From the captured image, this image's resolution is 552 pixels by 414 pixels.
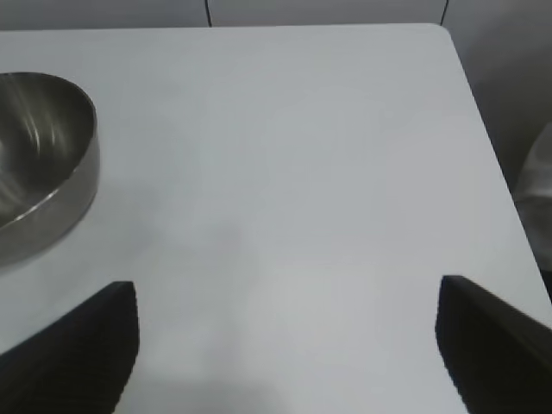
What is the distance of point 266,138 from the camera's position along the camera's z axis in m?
0.496

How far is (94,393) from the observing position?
0.097m

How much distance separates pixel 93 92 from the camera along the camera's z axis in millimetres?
548

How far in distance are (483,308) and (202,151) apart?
1.340 feet

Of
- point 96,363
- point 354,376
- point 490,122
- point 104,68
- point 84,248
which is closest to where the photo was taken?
point 96,363

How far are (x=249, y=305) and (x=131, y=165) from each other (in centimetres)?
20.7

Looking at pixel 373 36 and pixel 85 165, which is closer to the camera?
pixel 85 165

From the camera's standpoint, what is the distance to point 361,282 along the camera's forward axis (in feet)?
1.219

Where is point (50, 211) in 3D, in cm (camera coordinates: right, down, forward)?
(-16.7, 1.1, 32.6)

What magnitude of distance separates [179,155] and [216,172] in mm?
48

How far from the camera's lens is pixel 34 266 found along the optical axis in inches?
14.88

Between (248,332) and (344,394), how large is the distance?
0.082 metres

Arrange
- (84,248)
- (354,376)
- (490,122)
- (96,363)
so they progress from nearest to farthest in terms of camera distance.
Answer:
(96,363) → (354,376) → (84,248) → (490,122)

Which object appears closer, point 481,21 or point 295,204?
point 295,204

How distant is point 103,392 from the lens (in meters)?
0.101

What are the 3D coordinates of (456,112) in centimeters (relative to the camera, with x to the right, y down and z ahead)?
(21.1, -10.1, 52.9)

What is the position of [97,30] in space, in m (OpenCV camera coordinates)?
(-0.264, -0.243, 0.651)

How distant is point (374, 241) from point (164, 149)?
24.3 cm

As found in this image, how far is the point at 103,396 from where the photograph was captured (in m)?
0.101

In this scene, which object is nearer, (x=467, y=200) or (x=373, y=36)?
(x=467, y=200)

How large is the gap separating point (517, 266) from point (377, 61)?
0.336m

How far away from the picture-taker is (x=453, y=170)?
46.3 cm

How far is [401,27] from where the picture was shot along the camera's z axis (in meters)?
0.669
